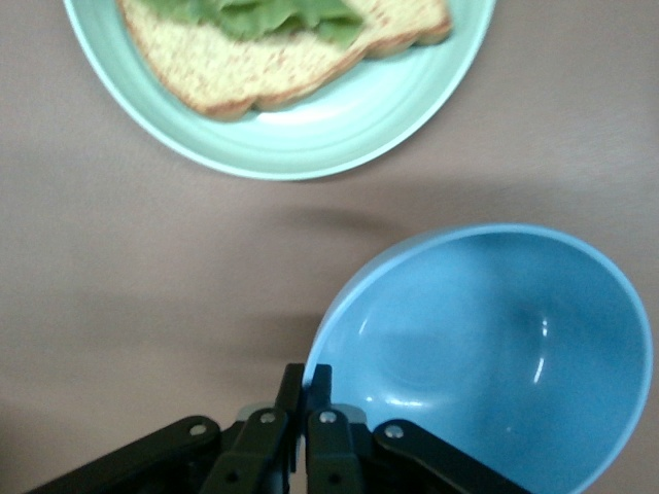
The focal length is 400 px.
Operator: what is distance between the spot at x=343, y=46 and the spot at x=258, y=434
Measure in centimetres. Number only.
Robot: 16.8
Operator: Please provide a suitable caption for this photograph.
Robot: A black gripper holds the rim of a blue bowl near a plate of bread and lettuce.
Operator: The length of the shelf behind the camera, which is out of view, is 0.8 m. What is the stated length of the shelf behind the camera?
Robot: 0.8 m
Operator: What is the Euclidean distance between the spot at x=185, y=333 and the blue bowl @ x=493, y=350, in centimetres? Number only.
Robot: 17.5
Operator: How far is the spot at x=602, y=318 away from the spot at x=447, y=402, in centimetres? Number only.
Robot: 8.4
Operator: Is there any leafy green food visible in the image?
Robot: Yes, a piece of leafy green food is visible at the top of the image.
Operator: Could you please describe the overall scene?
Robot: A black gripper at the bottom of the view is positioned at the rim of an empty blue bowl. Above it, a pale green plate holds a slice of bread topped with green lettuce. Both are seen against a plain, brownish-grey surface.
